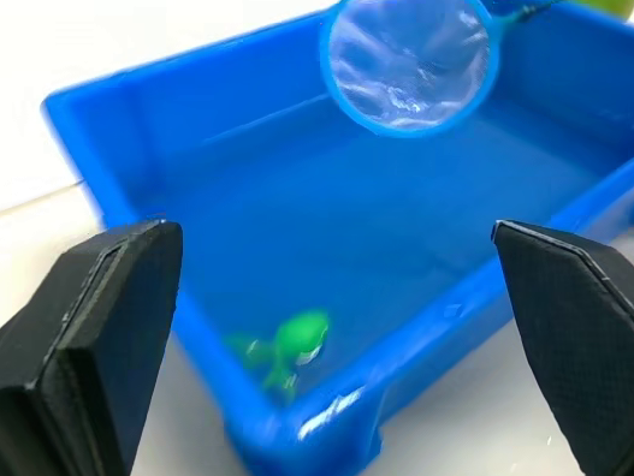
the spot at column 339, row 387 or the spot at column 604, row 315 in front - the spot at column 604, row 315
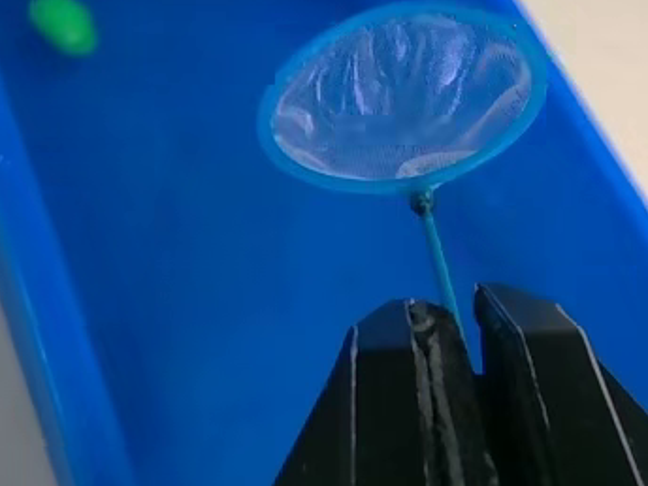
the spot at column 93, row 387 or the spot at column 38, row 485 in front - the spot at column 93, row 387
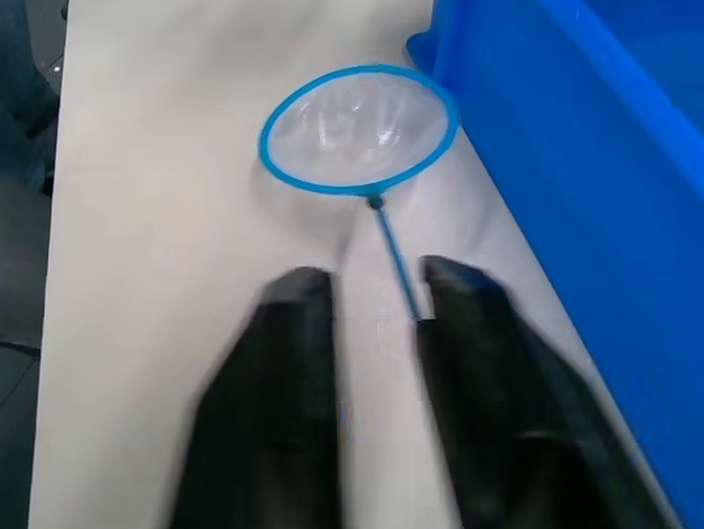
the spot at column 617, row 448 or the spot at column 60, row 224 in front - the spot at column 617, row 448
